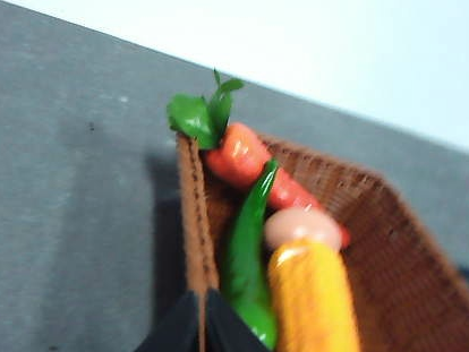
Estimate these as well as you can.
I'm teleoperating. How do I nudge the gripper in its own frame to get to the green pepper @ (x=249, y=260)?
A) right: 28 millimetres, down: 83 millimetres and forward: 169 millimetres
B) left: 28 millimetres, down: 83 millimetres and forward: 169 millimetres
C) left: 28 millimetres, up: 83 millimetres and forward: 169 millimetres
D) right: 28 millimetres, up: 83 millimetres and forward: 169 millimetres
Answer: A
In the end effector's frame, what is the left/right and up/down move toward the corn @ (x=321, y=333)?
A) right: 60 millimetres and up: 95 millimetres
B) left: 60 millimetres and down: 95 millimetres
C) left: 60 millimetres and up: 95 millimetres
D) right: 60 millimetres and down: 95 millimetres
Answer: D
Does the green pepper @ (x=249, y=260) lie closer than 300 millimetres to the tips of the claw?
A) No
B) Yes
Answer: B
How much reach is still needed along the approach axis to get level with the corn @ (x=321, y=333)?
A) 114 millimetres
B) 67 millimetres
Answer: A
